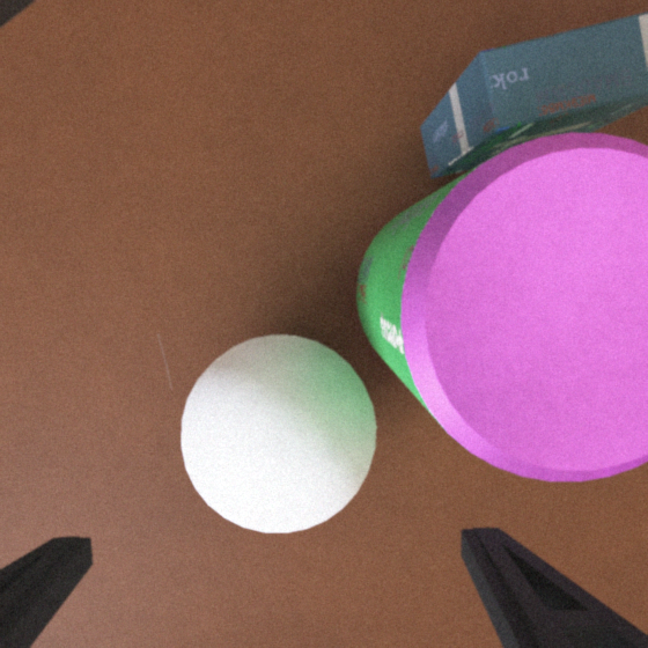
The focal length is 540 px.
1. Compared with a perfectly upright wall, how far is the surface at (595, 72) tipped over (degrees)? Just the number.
90
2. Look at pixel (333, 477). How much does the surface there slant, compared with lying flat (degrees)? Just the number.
36
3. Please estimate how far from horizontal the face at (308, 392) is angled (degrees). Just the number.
38
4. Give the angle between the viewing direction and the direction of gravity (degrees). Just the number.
6
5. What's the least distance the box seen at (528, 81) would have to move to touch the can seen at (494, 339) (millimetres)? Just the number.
9
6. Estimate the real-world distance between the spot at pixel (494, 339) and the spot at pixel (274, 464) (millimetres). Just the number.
76
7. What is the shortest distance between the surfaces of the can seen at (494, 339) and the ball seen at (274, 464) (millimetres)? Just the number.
11
